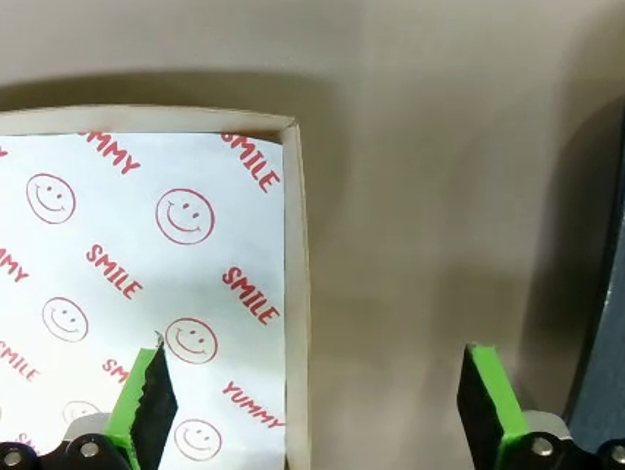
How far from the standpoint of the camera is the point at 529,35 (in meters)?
0.124

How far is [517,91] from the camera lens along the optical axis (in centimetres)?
13.0

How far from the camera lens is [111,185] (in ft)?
0.475

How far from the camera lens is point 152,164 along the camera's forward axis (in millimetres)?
142

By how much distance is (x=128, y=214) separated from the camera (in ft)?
0.487

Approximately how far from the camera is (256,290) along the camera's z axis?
6.12 inches

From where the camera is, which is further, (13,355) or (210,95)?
(13,355)

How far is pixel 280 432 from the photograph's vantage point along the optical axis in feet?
0.585

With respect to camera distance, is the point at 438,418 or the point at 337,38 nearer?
the point at 337,38

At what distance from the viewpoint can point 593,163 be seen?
136 mm

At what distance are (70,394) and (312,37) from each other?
0.151 meters

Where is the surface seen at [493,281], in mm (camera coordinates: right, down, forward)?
(54, 14, 152)

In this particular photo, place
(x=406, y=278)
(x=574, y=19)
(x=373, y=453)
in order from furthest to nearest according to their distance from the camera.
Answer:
(x=373, y=453), (x=406, y=278), (x=574, y=19)

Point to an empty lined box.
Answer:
(101,274)

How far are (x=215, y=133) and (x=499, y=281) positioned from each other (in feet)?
0.304

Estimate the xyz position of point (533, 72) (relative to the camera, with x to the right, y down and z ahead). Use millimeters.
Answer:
(58, -42, 127)

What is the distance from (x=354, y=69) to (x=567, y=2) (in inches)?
2.37

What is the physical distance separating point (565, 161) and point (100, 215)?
135 mm
